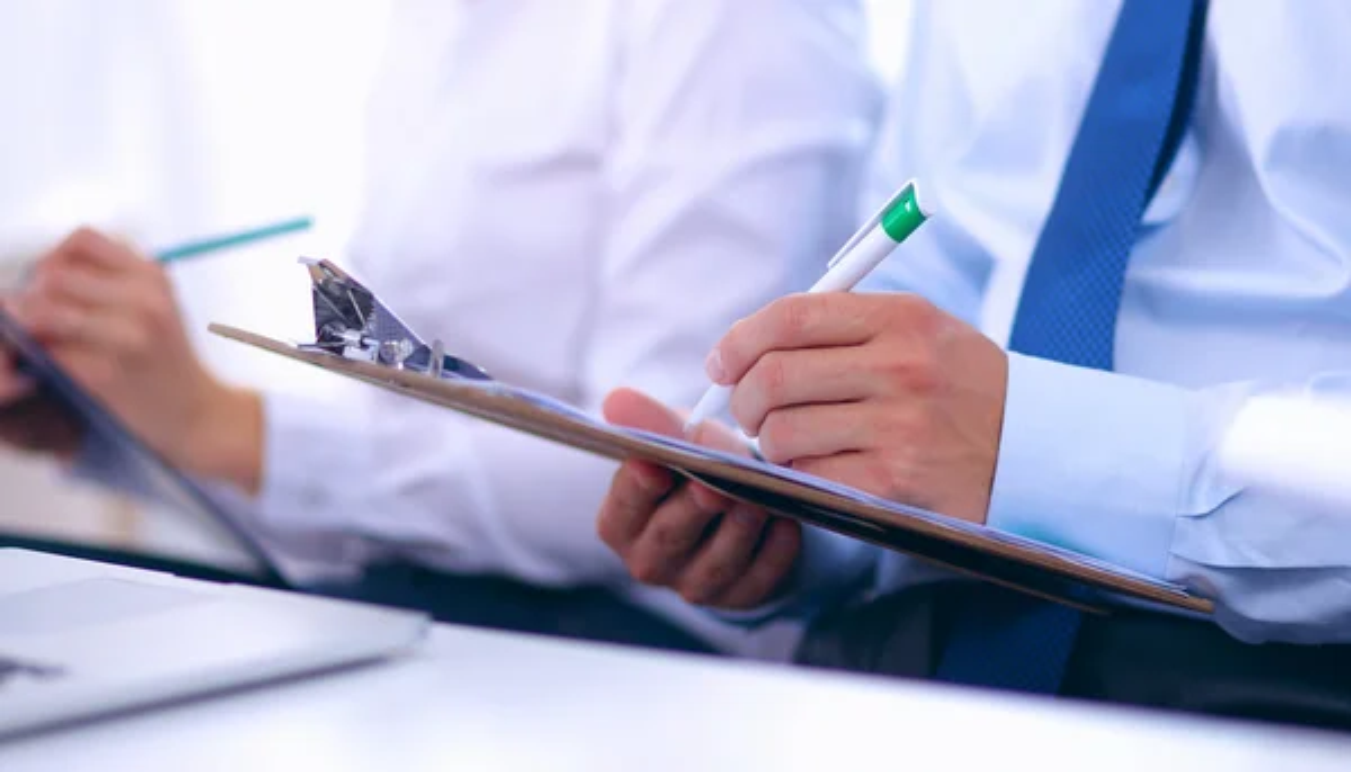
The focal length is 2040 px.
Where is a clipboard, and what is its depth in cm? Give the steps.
Location: (757, 485)
Opposite edges: (210, 329), (1210, 613)
Span in the image = √((1210 − 210)² + (613 − 329)²) = 1040 px
Real span ≈ 27.4 cm
Distance = focal length × real span ÷ span in the image = 2040 × 27.4 ÷ 1040 = 53.7 cm
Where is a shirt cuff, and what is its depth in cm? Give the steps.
Location: (1093, 462)
Opposite edges: (1009, 379), (1171, 539)
Span in the image = √((1171 − 1009)² + (539 − 379)²) = 228 px
Real span ≈ 7.5 cm
Distance = focal length × real span ÷ span in the image = 2040 × 7.5 ÷ 228 = 67.1 cm
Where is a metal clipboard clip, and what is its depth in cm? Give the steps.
Location: (372, 329)
Opposite edges: (300, 262), (491, 379)
Span in the image = √((491 − 300)² + (379 − 262)²) = 224 px
Real span ≈ 6.2 cm
Distance = focal length × real span ÷ span in the image = 2040 × 6.2 ÷ 224 = 56.5 cm
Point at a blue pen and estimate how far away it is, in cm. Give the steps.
Location: (233, 239)
Opposite edges: (156, 257), (311, 221)
Span in the image = √((311 − 156)² + (257 − 221)²) = 159 px
Real span ≈ 6.9 cm
Distance = focal length × real span ÷ span in the image = 2040 × 6.9 ÷ 159 = 88.5 cm
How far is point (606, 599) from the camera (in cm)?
93.8
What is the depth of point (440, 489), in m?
0.970
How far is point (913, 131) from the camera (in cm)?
82.1
